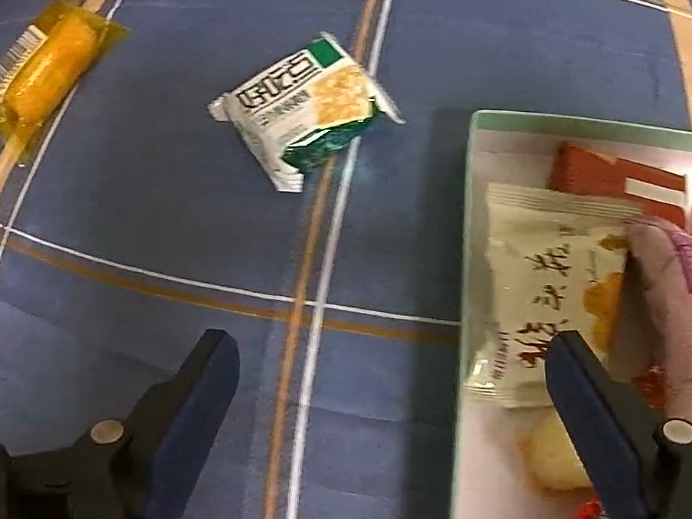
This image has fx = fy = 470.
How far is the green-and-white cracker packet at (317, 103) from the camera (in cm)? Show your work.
Real span: about 6.6 cm
Endpoints: (249, 151), (366, 71)
Span in pixels = sqrt((366 - 249)^2 + (151 - 71)^2) = 142 px
Depth = focal length * real span / span in pixels = 470 * 6.6 / 142 = 21.8 cm
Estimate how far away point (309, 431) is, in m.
0.177
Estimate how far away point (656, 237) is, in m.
0.161
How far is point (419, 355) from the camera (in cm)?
19.0
